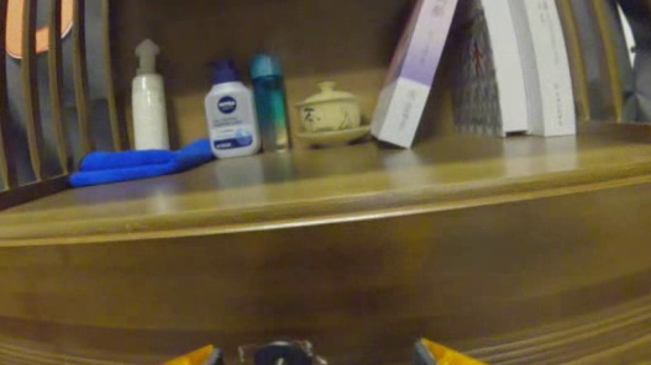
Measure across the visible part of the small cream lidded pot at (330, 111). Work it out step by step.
Physical size ≈ 7.4 cm
Edges: (295, 116), (361, 110)
Size in the image = √((361 - 295)² + (116 - 110)²) = 66 px
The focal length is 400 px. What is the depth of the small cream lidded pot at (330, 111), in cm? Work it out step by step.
Distance = focal length · physical size / size in the image = 400 · 7.4 / 66 = 44.8 cm
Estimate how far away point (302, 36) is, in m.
0.492
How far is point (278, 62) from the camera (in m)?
0.501
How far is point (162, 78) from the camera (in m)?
0.491
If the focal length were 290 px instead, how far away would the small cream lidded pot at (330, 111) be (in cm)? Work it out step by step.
Distance = focal length · physical size / size in the image = 290 · 7.4 / 66 = 32.5 cm
